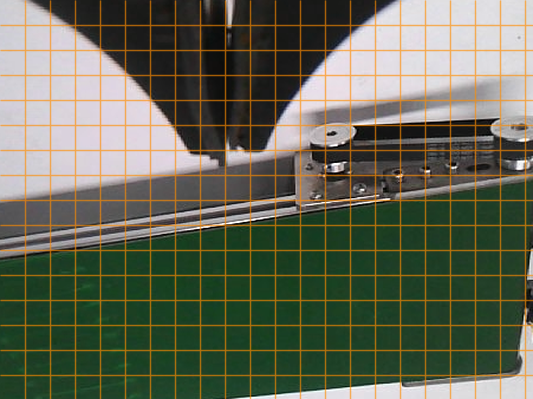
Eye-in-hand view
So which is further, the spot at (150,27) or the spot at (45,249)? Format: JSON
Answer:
{"answer": "spot at (45,249)"}
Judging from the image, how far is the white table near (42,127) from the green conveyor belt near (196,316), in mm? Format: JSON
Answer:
{"answer_mm": 160}
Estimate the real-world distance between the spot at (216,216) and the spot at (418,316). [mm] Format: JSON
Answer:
{"answer_mm": 145}
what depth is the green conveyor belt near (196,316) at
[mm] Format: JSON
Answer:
{"answer_mm": 371}
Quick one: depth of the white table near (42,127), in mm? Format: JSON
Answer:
{"answer_mm": 379}
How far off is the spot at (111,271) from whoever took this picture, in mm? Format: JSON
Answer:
{"answer_mm": 352}
